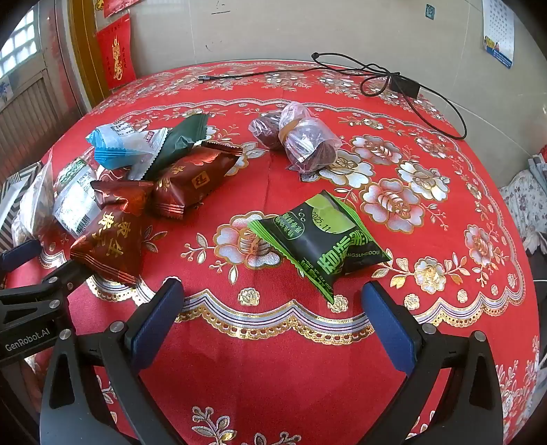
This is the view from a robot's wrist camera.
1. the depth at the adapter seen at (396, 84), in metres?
0.314
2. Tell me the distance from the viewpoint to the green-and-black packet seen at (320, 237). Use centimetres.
10.3
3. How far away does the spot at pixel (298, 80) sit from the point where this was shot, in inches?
12.8
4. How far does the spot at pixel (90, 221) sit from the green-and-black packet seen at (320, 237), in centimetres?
16.7
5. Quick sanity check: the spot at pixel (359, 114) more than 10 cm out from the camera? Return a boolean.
True
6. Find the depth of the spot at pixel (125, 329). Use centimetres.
6.1
